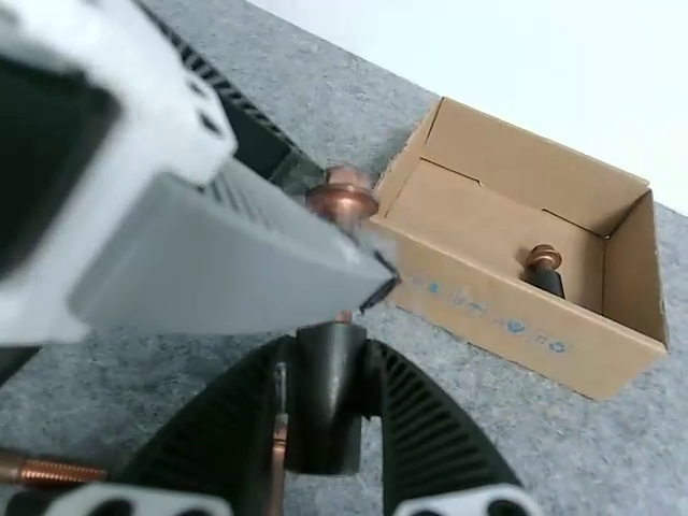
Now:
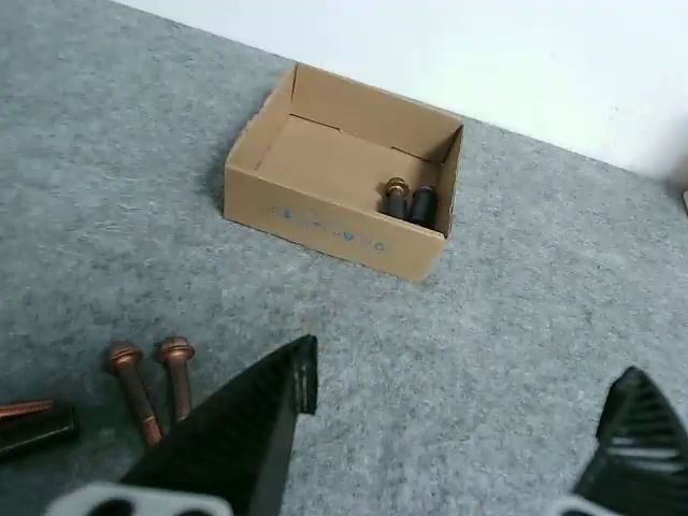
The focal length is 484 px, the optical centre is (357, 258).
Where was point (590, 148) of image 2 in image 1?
out of view
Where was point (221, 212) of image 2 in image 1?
hidden
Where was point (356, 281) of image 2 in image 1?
[528, 401]
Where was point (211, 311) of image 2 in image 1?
hidden
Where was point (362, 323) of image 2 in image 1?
[535, 470]
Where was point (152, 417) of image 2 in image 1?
out of view
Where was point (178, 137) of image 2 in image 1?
hidden
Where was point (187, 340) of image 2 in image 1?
hidden
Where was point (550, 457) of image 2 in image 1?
out of view
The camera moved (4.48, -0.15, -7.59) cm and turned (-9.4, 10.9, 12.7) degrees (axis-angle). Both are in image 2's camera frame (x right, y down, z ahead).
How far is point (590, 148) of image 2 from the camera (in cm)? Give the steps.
Match in image 1: out of view, so can't triangulate
Depth by eye ≈ 50.8 cm
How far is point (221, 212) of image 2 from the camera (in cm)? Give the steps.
Match in image 1: hidden, so can't triangulate
Depth by eye ≈ 33.6 cm
